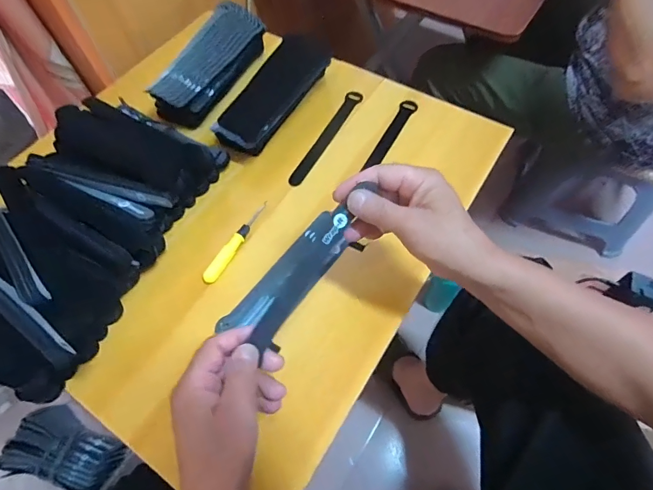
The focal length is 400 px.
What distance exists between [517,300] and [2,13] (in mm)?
879

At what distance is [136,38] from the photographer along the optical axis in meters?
0.737

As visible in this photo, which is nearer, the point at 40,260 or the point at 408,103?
the point at 40,260

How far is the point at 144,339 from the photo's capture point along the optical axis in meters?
0.496

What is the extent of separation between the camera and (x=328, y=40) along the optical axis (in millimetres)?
896

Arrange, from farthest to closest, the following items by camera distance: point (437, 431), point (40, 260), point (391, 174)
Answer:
1. point (437, 431)
2. point (40, 260)
3. point (391, 174)

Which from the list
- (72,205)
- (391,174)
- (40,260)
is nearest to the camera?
(391,174)

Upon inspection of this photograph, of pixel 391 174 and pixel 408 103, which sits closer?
pixel 391 174

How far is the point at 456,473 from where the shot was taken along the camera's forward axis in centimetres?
79.2

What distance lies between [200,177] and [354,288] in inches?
9.60

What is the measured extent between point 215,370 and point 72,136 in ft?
1.262

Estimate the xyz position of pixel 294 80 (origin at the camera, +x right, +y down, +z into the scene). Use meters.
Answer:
(-0.068, -0.351, 0.847)

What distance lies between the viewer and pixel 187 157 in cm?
48.4

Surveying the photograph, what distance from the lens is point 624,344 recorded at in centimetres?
31.0

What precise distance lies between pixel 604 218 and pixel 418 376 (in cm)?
59.4

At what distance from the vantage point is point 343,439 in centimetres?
82.6

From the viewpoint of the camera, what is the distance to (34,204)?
461mm

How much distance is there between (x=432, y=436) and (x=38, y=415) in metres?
0.798

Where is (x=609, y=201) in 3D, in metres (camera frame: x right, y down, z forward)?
(0.651, -0.100, 0.912)

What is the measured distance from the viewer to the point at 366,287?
20.17 inches

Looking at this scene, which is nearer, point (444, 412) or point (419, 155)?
point (419, 155)

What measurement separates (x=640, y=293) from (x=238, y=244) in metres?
0.640

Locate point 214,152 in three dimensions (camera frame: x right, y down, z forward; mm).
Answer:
(-148, -122, 524)
